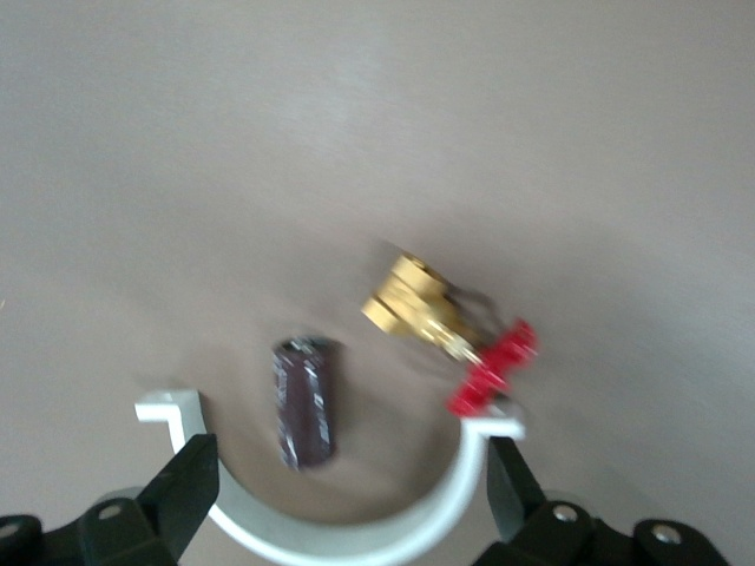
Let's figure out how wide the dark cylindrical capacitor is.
28 mm
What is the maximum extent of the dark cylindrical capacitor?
66 mm
